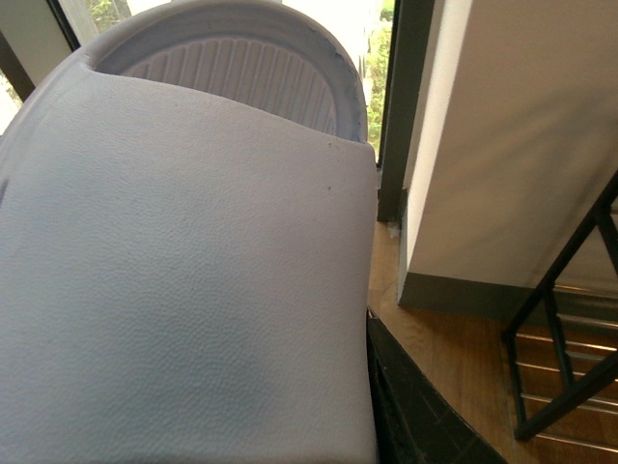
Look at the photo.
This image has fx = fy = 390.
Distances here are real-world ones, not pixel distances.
- How far does the point at (147, 262) sit from the point at (133, 148)? Tell me briefly.
- About 2.1cm apart.
- What's the range from the camera to the point at (128, 36)? Answer in a sentence.
- It's roughly 8.3cm from the lens.
- How far is the point at (143, 263) away from the point at (128, 36)? Tell me briefly.
- Roughly 5.5cm.
- does the point at (194, 277) exceed 10cm in distance from the camera
(Y/N)
- N.
- For this photo, is the point at (347, 174) or the point at (143, 263) closer to the camera? Tell me briefly.
- Going with the point at (143, 263).
- From this vantage point, how far off is the point at (133, 148)? Tell me briefly.
- 6.7cm.
- dist the point at (347, 174) to the point at (194, 277)? Tell me briefly.
- Best guess: 3.8cm.
- What's the camera depth reading for the point at (147, 262)? Tell me briefly.
- Depth: 6.1cm.
